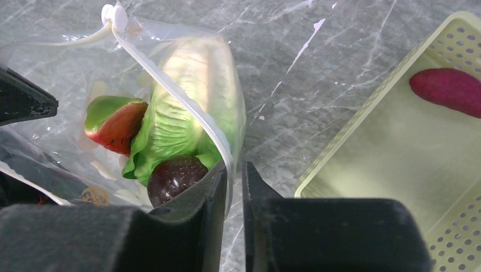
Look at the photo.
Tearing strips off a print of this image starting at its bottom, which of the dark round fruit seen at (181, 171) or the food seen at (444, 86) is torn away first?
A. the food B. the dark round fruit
B
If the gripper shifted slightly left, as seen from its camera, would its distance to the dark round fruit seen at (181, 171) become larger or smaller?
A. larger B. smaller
B
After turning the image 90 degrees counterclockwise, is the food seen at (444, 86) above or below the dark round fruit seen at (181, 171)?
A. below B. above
B
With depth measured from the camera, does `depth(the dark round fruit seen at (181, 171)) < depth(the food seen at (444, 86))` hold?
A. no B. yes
B
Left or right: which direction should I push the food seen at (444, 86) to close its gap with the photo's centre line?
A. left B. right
A
